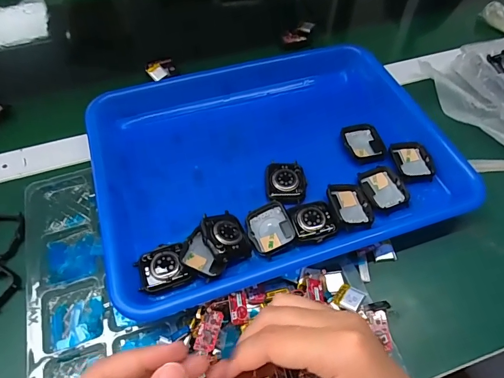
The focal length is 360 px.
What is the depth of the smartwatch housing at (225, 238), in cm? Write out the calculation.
Opposite edges: (205, 215), (229, 263)
Actual span ≈ 4.4 cm
Apparent span = √((229 - 205)² + (263 - 215)²) = 54 px
Distance from the camera = focal length · actual span / apparent span = 360 · 4.4 / 54 = 29.3 cm
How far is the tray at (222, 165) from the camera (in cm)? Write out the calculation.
Opposite edges: (107, 291), (473, 167)
Actual span ≈ 38.9 cm
Apparent span = √((473 - 107)² + (291 - 167)²) = 386 px
Distance from the camera = focal length · actual span / apparent span = 360 · 38.9 / 386 = 36.3 cm
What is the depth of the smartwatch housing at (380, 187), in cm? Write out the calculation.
Opposite edges: (372, 169), (394, 210)
Actual span ≈ 4.3 cm
Apparent span = √((394 - 372)² + (210 - 169)²) = 47 px
Distance from the camera = focal length · actual span / apparent span = 360 · 4.3 / 47 = 32.9 cm
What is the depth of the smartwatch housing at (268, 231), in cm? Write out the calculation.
Opposite edges: (259, 207), (280, 250)
Actual span ≈ 4.1 cm
Apparent span = √((280 - 259)² + (250 - 207)²) = 48 px
Distance from the camera = focal length · actual span / apparent span = 360 · 4.1 / 48 = 30.7 cm
